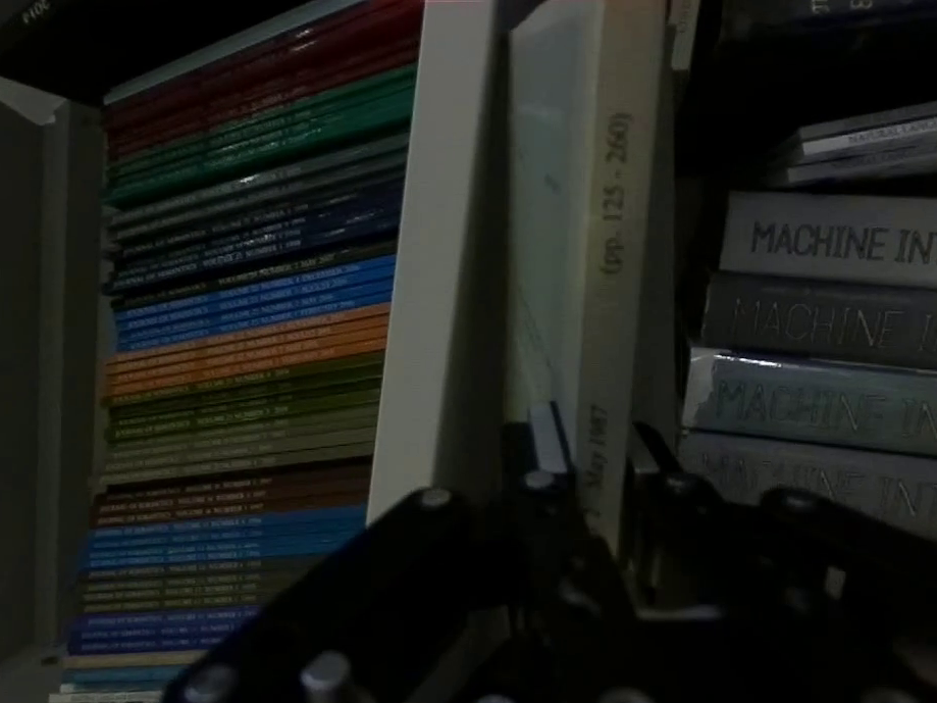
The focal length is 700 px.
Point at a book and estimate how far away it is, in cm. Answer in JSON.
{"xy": [894, 241], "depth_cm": 33.4}
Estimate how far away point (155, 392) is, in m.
0.44
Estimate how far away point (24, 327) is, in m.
0.59
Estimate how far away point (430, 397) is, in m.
0.25
